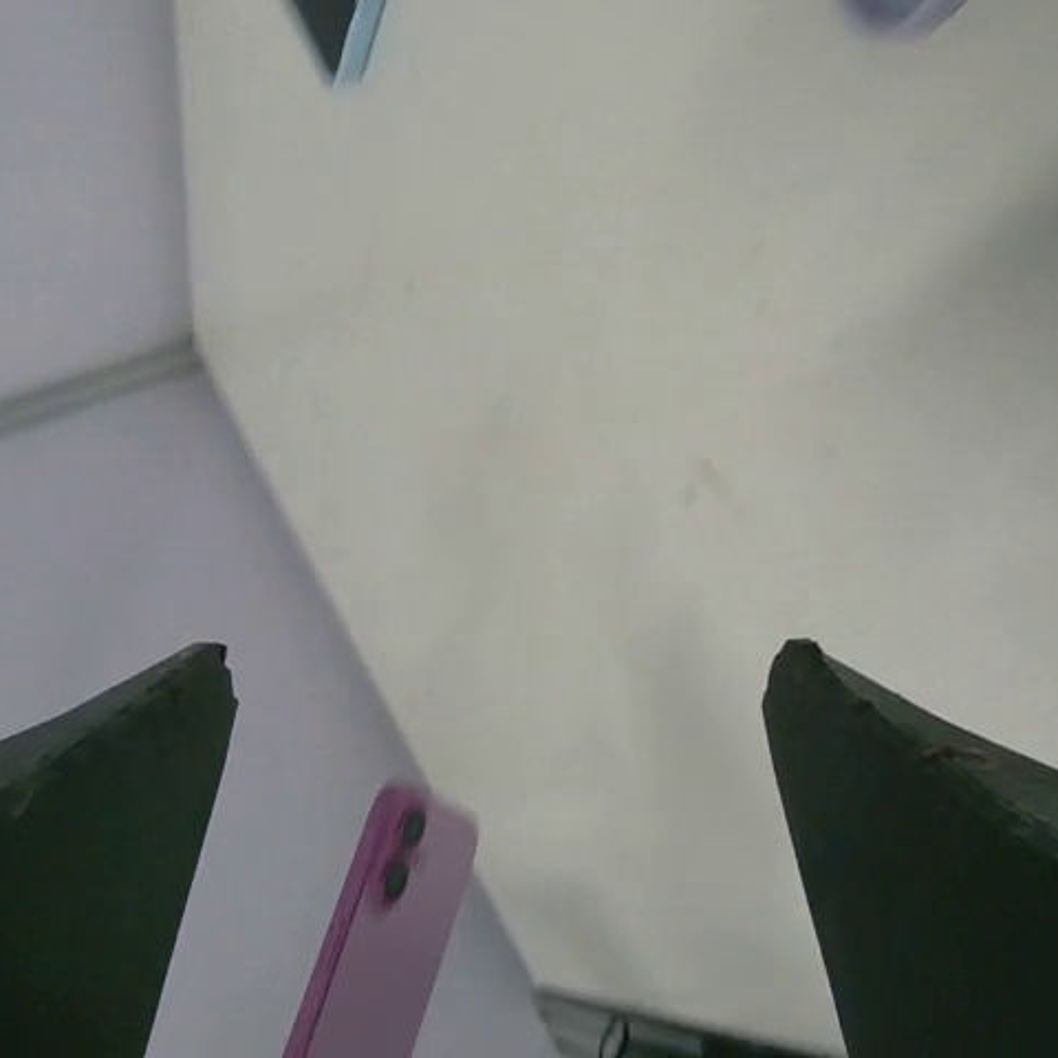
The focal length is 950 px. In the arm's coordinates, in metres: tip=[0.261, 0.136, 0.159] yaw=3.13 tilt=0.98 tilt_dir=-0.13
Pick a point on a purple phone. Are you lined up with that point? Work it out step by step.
Purple phone: pixel (415, 854)
Going straight down, the gripper lands at: (1055, 358)
Offset right in the picture: about -0.065 m
Offset up in the picture: about -0.180 m
Picture right, in the arm's axes = (cos(yaw), sin(yaw)) = (cos(3.13), sin(3.13)) = (-1.000, 0.012)
Picture up, in the arm's axes = (-sin(yaw), cos(yaw)) = (-0.012, -1.000)
Move = offset right * picture right + offset up * picture up = -0.065 * (-1.000, 0.012) + (-0.180) * (-0.012, -1.000) = (0.067, 0.179) m
Goal = tip + move = (0.261, 0.136) + (0.067, 0.179) = (0.328, 0.315) m
Distance to move = sqrt(0.067^2 + 0.179^2) = 0.191 m
Lined up (within 0.02 m)? 0.191 >= 0.02, so no
